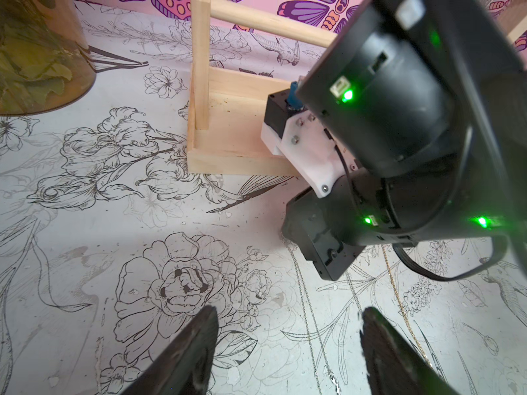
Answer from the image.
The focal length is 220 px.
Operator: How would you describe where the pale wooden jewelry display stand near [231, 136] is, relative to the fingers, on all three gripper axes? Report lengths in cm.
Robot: 8.4 centimetres to the left, 1.4 centimetres up and 25.2 centimetres forward
